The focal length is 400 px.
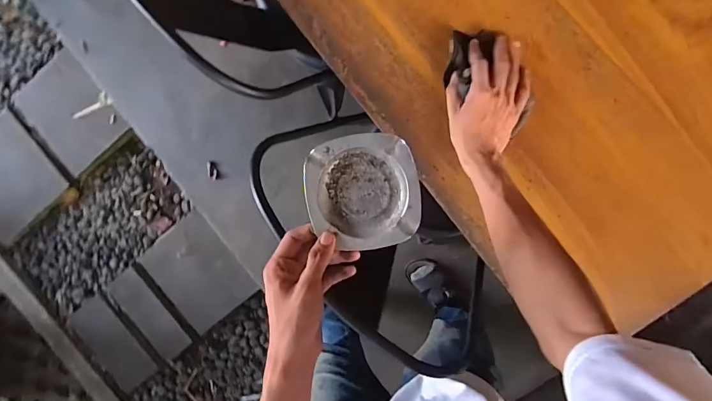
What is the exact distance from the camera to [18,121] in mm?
1608

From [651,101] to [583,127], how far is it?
3.93 inches

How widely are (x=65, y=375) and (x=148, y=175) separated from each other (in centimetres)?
93.1

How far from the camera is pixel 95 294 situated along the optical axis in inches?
65.80

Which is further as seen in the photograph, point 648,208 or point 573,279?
point 648,208

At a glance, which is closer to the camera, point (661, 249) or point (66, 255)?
point (661, 249)

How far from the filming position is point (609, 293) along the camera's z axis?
1.865ft

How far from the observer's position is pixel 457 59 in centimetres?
53.5

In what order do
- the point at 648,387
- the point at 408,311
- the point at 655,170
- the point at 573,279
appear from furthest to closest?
the point at 408,311 → the point at 655,170 → the point at 573,279 → the point at 648,387

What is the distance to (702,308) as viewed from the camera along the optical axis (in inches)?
50.73

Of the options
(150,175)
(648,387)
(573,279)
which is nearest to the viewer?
(648,387)

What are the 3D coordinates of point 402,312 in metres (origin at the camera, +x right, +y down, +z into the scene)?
(0.156, 0.371, 1.324)

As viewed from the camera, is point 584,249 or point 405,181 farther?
point 584,249

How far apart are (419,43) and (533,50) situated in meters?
0.159

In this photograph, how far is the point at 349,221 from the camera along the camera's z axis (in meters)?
0.411

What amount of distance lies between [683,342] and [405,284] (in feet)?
2.988

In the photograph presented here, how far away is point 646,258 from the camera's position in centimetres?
57.1

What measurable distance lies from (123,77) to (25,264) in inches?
37.16

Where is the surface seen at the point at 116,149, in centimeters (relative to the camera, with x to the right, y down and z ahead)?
(-95.8, -20.3, 159.6)

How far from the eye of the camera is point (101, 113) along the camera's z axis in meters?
1.524

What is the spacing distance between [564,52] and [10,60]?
2024 millimetres

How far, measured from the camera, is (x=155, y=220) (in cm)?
161.3

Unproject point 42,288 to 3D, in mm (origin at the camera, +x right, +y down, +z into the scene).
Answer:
(-1301, 367, 1656)
